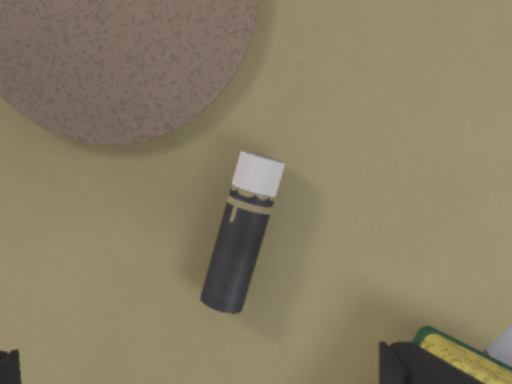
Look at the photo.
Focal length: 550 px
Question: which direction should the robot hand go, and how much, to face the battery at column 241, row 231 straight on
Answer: right 1.1 centimeters, then up 2.6 centimeters

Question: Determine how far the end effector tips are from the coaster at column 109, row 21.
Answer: 10.9 centimeters

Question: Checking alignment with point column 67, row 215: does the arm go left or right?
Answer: left

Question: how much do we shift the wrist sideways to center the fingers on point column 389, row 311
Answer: right 6.0 centimeters

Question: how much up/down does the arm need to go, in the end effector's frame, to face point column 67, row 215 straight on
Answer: up 2.8 centimeters

